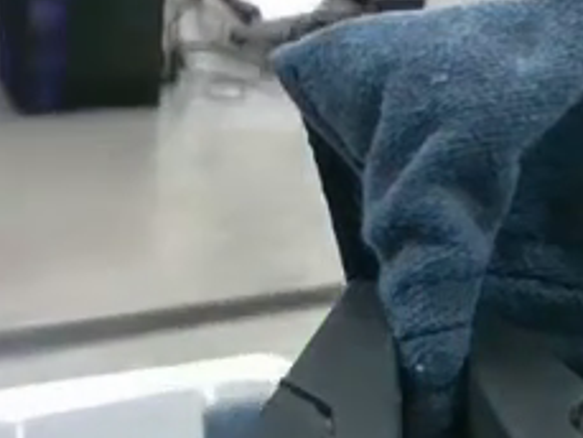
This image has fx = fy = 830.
Between pixel column 484, row 103 and pixel column 52, row 110, the nearer to the camera turns out to be pixel column 484, row 103.
Comparing pixel column 490, row 406 and pixel column 138, row 3, the smaller distance from the camera belongs to pixel column 490, row 406.
Along the camera's viewing axis, pixel column 67, row 26 is 2.55 m out.
In camera coordinates, pixel column 77, row 64 has a depth of 2.63 m.
